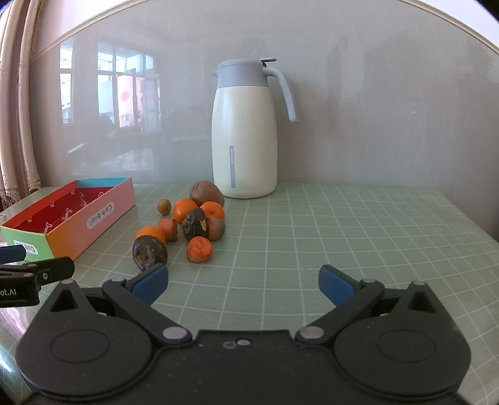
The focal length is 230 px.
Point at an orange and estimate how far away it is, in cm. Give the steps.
Position in the image: (212, 208)
Opposite edges: (200, 207), (224, 211)
Apparent size = sqrt((224 - 200)^2 + (211 - 207)^2) = 24 px
Actual size ≈ 3.4 cm
Distance from the camera = focal length * actual size / apparent size = 230 * 3.4 / 24 = 32.6 cm
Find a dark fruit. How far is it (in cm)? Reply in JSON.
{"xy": [149, 252], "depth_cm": 23.4}
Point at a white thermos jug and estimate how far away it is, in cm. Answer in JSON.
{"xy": [243, 121], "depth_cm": 38.0}
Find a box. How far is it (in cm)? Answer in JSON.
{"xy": [65, 222], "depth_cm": 23.6}
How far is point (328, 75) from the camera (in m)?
0.426
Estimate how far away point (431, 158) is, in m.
0.451
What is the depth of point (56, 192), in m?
0.363
